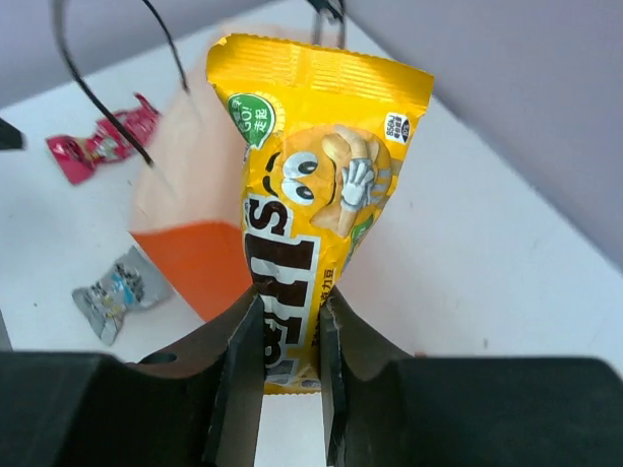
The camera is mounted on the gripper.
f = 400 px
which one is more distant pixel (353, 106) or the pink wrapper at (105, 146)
pink wrapper at (105, 146)

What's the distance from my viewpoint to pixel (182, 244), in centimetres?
26.5

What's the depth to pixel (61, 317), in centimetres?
48.7

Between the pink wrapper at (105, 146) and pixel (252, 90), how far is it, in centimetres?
57.5

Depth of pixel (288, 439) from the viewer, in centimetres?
42.6

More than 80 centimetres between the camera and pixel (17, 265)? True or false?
False

